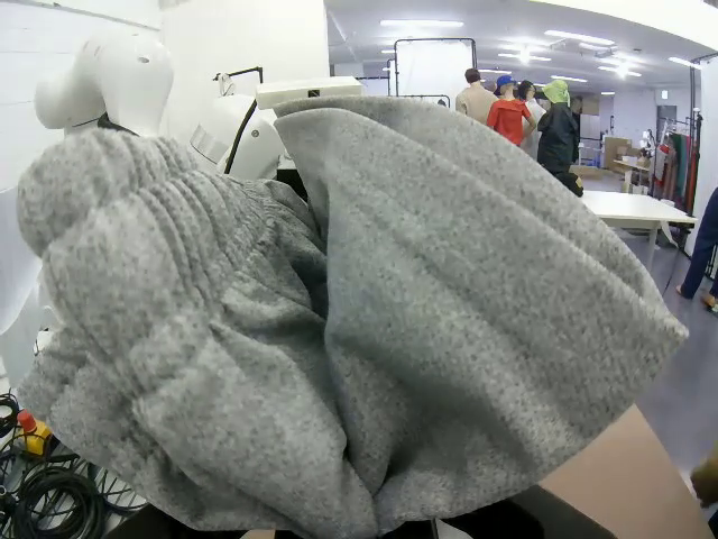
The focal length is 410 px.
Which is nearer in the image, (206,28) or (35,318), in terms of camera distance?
(35,318)

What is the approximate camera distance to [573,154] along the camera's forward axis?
12.056ft

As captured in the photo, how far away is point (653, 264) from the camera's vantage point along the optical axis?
333.8cm

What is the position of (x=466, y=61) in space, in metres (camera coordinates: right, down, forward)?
(1.212, -2.464, 4.045)

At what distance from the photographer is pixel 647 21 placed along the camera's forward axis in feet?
9.586

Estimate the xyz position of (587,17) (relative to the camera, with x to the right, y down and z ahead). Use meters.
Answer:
(2.555, -2.922, 3.349)

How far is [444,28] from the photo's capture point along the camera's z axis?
15.175ft

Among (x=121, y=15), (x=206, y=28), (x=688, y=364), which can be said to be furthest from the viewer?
(x=206, y=28)

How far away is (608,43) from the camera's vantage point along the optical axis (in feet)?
13.486

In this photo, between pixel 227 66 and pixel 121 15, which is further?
pixel 227 66

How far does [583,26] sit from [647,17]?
2.973 ft

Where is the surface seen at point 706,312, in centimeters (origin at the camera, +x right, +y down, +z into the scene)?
(276.7, 27.6, 236.9)

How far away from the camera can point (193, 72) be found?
386.3 cm

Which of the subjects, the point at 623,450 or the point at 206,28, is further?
the point at 206,28

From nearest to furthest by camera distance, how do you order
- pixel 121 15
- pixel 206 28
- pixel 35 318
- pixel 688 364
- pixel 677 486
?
pixel 677 486
pixel 35 318
pixel 688 364
pixel 121 15
pixel 206 28

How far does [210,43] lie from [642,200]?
4.344m

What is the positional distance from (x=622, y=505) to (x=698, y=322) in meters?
2.942

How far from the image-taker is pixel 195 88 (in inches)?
154.37

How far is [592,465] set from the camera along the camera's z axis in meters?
0.428

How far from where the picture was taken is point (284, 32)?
12.166 ft

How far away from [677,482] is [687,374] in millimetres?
2101

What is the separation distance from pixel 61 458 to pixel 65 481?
0.262ft

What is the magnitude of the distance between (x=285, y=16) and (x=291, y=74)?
67.5 centimetres
